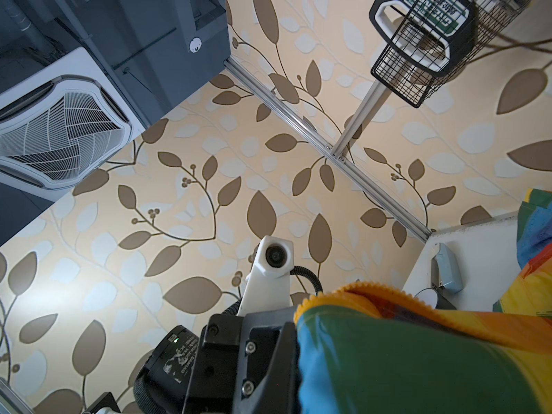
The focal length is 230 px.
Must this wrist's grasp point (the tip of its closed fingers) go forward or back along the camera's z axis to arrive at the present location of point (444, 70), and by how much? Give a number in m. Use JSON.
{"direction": "forward", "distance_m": 0.182}

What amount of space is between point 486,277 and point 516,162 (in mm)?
230

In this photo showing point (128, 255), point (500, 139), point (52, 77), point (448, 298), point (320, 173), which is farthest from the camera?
point (52, 77)

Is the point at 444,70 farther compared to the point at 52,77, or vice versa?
the point at 52,77

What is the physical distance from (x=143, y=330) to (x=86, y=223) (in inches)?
12.94

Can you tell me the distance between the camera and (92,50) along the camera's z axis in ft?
5.593

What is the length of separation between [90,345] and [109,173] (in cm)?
44.2

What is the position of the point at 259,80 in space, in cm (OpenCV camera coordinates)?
(-5.6, -44.1, 86.1)

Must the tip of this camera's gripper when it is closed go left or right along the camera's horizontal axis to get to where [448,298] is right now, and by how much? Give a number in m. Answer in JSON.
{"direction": "right", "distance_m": 0.381}

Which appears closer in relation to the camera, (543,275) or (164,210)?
(543,275)

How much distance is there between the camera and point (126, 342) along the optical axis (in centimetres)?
65.6

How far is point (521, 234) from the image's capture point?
0.351 m

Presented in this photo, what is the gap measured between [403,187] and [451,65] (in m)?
0.490

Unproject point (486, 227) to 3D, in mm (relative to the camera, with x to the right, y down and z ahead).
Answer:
(521, 48, 523)

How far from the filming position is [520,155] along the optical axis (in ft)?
1.345

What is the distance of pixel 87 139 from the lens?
198.8 cm

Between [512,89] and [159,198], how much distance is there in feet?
2.872

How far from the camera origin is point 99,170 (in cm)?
76.2

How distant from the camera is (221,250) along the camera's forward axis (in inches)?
28.83

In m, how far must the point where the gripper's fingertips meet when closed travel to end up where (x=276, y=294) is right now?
0.148

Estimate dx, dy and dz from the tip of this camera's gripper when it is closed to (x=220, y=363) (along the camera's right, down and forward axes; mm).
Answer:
(-49, 63, 88)

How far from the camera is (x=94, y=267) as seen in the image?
694 mm

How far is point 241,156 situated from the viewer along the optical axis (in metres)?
0.815

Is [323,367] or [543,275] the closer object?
[323,367]

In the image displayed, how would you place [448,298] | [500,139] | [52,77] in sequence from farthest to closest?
[52,77] > [448,298] > [500,139]

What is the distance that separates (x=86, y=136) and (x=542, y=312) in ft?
8.435

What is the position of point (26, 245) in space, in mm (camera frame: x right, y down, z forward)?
(-663, 95, 695)
